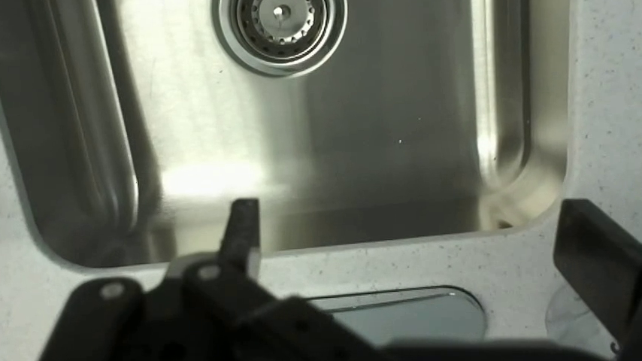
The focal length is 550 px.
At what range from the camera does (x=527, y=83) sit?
46.3cm

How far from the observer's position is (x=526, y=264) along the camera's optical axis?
0.398 m

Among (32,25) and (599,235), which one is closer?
(599,235)

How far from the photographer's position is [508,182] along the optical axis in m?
0.483

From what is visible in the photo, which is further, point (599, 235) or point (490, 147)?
point (490, 147)

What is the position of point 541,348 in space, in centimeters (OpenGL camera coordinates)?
(3.8, -2.9, -10.0)

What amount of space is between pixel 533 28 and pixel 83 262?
0.395m

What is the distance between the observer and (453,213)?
1.588 feet

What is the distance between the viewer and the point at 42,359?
0.091 m

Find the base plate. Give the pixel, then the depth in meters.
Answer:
[421,318], 0.404 meters

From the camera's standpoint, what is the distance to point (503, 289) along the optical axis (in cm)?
40.5

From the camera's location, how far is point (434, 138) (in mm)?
521

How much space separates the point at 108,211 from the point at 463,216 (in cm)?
31.8

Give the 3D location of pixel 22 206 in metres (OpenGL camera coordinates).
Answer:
(-0.211, -0.018, -0.384)

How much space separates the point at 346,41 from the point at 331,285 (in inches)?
8.91

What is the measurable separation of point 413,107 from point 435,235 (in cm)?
14.5

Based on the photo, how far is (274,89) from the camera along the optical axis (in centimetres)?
51.6

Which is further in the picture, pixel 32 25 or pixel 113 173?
pixel 113 173
